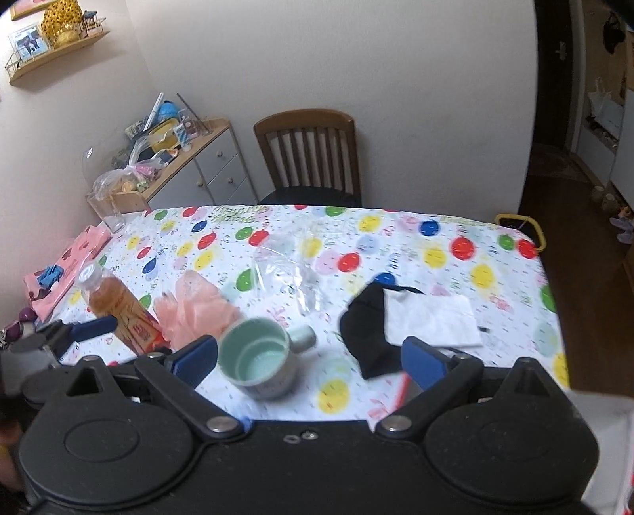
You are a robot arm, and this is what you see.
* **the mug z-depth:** 14.8 inches
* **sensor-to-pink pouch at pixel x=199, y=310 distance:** 14.8 inches
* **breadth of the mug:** 3.8 inches
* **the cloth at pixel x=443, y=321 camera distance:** 14.2 inches
